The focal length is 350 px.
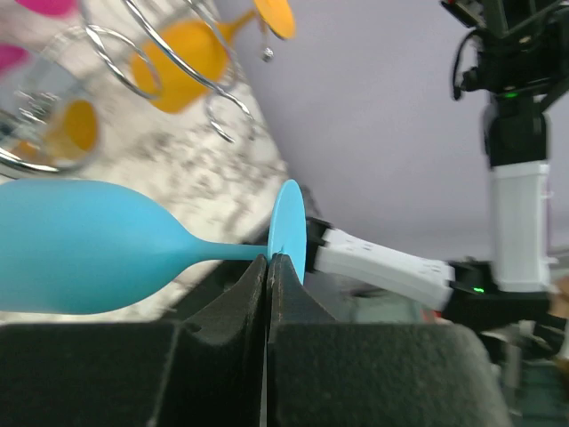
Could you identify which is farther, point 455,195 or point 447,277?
point 455,195

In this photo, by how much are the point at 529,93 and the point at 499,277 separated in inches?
9.12

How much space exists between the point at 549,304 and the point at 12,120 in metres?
0.63

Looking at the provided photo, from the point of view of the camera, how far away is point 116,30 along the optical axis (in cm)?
49.1

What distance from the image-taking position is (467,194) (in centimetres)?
72.9

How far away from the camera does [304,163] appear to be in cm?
85.1

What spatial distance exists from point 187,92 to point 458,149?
1.823 feet

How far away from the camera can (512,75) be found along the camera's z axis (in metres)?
0.34

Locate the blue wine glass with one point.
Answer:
(80, 258)

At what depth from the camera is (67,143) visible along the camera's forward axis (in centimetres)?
37.5

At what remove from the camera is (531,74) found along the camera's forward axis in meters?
0.34

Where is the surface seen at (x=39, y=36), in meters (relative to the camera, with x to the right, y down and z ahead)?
(-0.284, -0.208, 0.394)

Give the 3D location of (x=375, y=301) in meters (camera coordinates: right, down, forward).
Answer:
(0.219, 0.207, 0.868)

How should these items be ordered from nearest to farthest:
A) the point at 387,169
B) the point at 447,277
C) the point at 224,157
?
the point at 447,277 → the point at 224,157 → the point at 387,169

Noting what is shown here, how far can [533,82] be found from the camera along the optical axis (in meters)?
0.34

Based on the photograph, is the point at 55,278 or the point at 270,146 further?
the point at 270,146

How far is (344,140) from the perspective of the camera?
790 mm

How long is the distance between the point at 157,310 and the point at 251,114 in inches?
18.25
